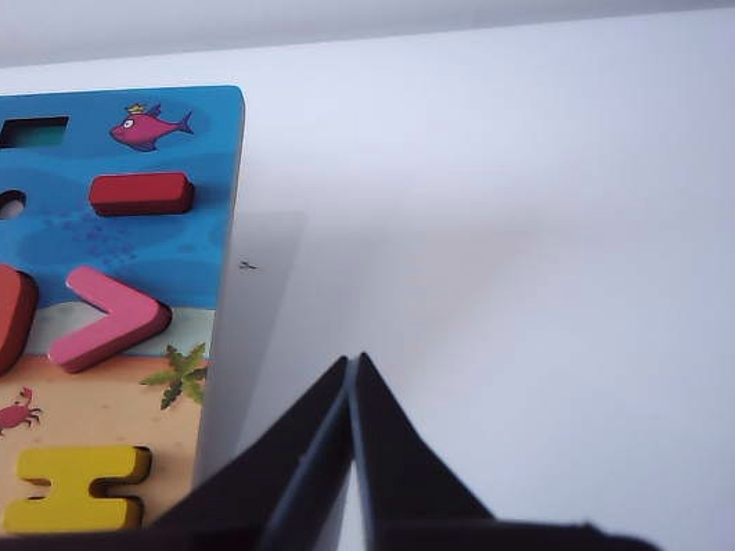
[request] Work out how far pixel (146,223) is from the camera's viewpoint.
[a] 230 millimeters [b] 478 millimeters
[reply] a
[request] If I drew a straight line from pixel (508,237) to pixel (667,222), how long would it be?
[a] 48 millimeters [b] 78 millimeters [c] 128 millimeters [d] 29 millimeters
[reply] b
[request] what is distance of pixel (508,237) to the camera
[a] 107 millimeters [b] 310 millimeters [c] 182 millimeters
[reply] b
